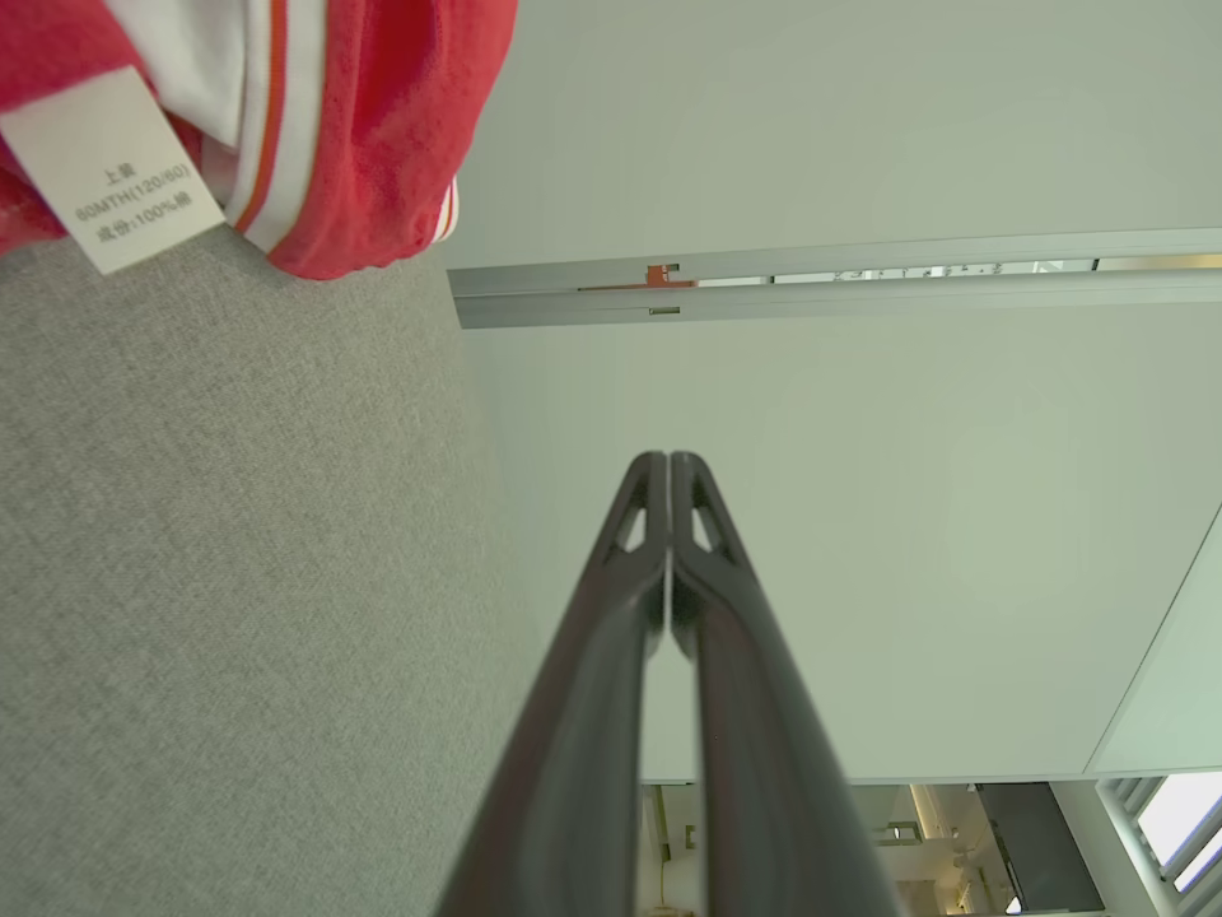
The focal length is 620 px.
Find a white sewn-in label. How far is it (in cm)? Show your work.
Pixel: (107, 172)
Opposite edges: (48, 206), (173, 132)
Apparent size = √((173 - 48)² + (206 - 132)²) = 145 px
Real size ≈ 2.7 cm
Distance = focal length · real size / apparent size = 620 · 2.7 / 145 = 11.5 cm
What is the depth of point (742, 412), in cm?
77.5
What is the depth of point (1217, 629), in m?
0.895
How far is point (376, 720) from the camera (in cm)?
26.8
